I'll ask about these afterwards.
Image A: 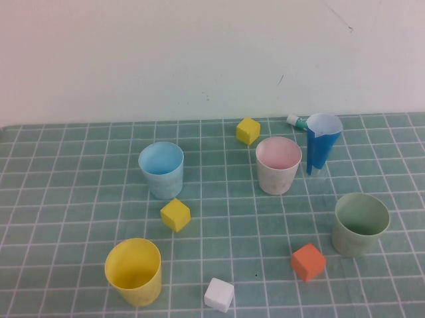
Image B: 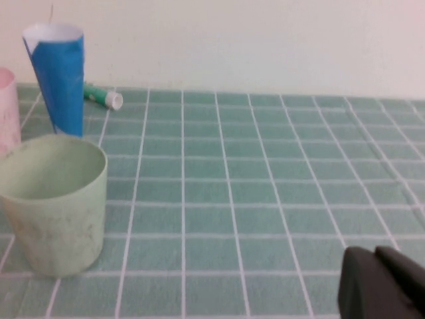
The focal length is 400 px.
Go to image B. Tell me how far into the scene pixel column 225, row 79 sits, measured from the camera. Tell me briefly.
0.608 m or so.
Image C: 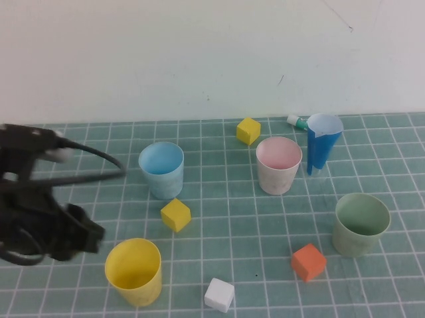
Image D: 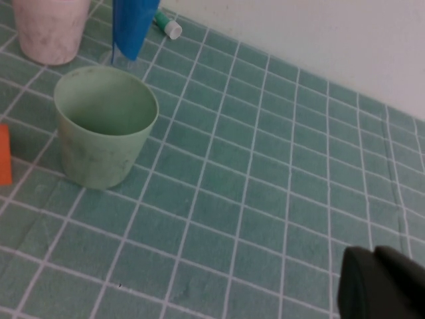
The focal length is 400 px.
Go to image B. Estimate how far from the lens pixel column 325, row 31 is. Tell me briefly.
0.576 m, roughly.
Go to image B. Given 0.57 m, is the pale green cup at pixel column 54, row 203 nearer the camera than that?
Yes
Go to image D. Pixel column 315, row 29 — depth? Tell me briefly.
Roughly 0.577 m.
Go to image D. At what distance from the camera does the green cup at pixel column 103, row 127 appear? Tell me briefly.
About 0.372 m from the camera.
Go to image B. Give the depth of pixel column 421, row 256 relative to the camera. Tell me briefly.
Estimated at 0.372 m.
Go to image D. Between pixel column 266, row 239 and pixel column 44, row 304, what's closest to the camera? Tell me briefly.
Pixel column 44, row 304.
